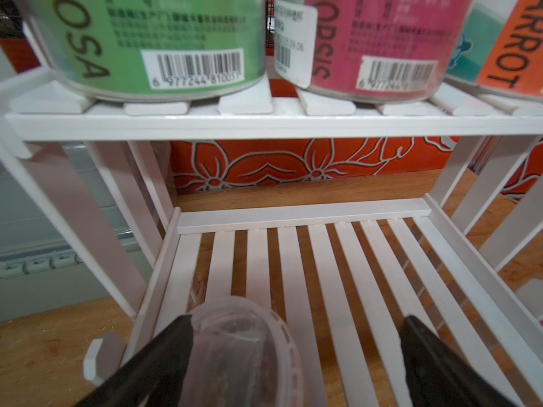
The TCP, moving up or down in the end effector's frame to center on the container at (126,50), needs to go 9 centimeters up.
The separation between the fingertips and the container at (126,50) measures 11 centimeters.
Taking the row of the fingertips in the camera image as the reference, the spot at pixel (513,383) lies below it.
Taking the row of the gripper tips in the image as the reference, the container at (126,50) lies above it.
